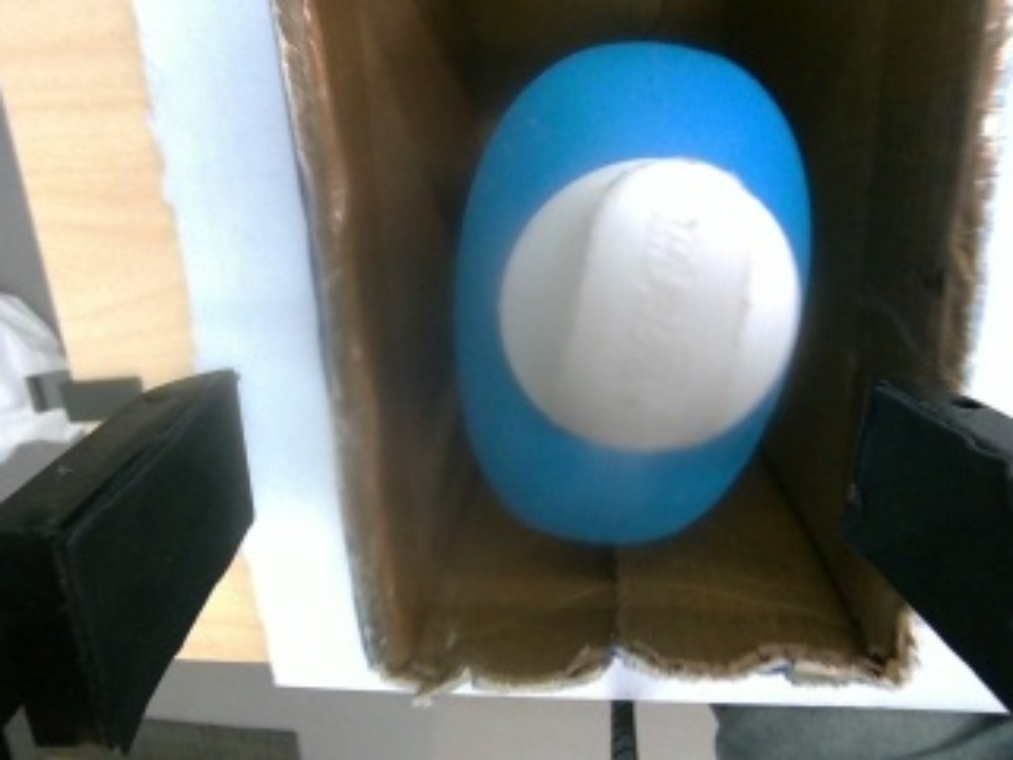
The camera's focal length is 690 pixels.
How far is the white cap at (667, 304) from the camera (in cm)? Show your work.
Real span ≈ 3.2 cm
Edges: (501, 304), (799, 304)
Span in pixels = 799 − 501 = 298 px
Distance from the camera = focal length × real span / span in pixels = 690 × 3.2 / 298 = 7.4 cm
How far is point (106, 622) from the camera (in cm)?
6.4
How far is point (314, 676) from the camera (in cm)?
33.7
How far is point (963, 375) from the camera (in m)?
0.093
